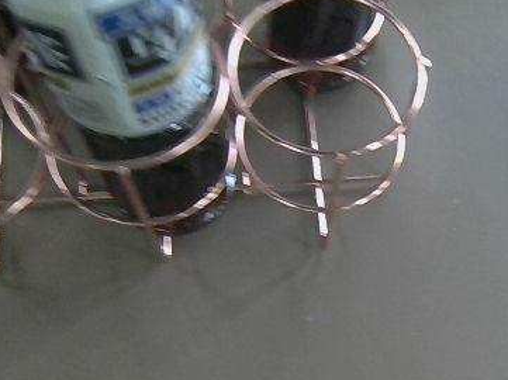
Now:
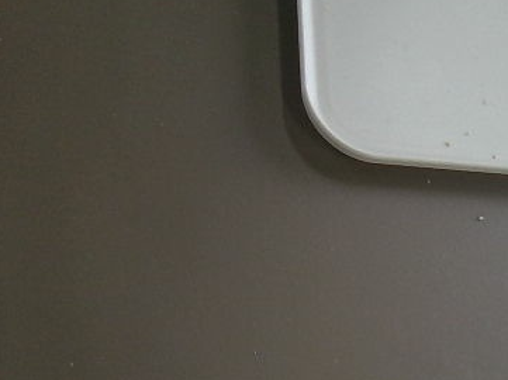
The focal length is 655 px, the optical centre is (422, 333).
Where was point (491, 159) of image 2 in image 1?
out of view
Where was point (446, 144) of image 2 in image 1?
out of view
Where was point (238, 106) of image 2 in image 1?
out of view
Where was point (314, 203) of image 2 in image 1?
out of view
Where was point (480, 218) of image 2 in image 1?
out of view
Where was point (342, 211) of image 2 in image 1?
out of view
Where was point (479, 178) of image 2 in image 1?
out of view
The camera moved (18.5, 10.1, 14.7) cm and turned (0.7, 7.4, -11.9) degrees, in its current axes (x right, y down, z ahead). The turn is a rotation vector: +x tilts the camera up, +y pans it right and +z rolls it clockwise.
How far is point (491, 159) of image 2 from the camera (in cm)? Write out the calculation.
In image 1: out of view, so can't triangulate
Depth ≈ 34.3 cm
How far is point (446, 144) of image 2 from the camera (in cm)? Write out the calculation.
In image 1: out of view, so can't triangulate
Depth ≈ 33.5 cm
